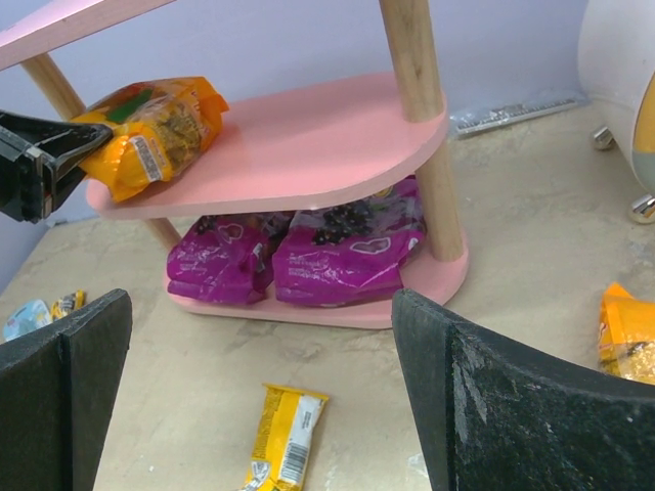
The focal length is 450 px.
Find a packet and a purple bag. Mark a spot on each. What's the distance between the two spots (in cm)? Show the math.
Packet: pixel (292, 404), depth ≈ 41.0 cm
Purple bag: pixel (349, 242), depth ≈ 43.5 cm
Difference across the image ≈ 16.0 cm
Depth difference = 43.5 - 41.0 = 2.5 cm
Straight-line distance = sqrt(difference across the image^2 + depth difference^2) = sqrt(16.0^2 + 2.5^2) = 16.2 cm
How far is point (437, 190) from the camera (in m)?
0.385
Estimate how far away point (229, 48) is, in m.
0.640
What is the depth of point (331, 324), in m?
0.466
